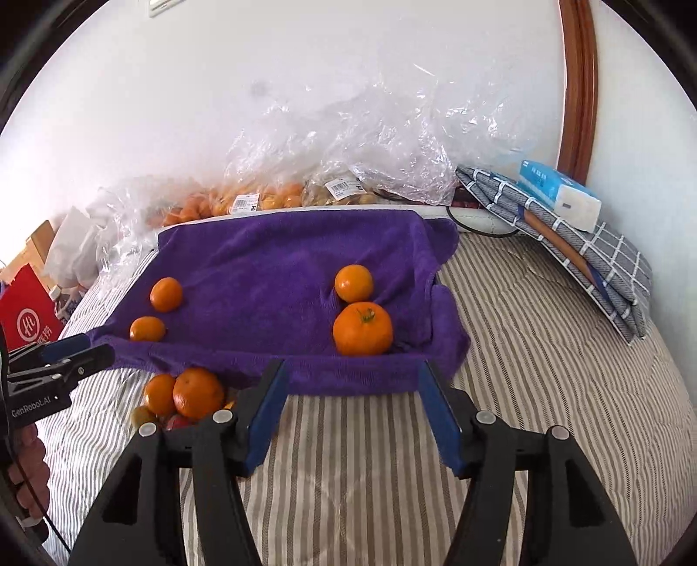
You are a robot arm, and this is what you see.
[INFO] deeper of the surface at (461,444) and the surface at (355,96): the surface at (355,96)
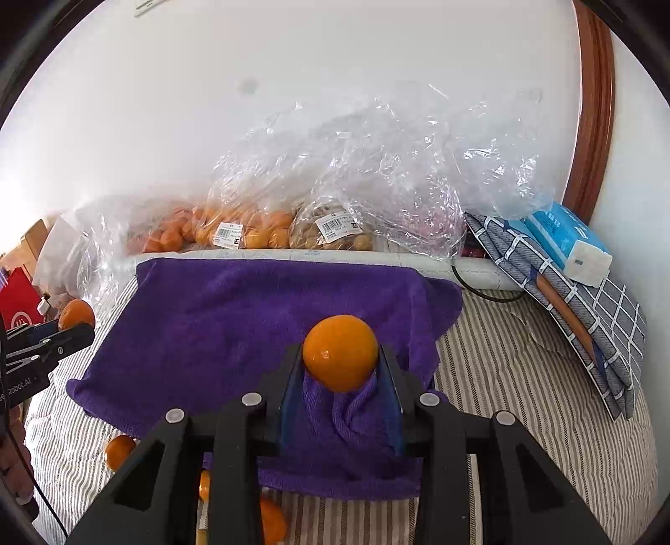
[INFO] deeper of the surface at (199,418) and the surface at (207,195): the surface at (207,195)
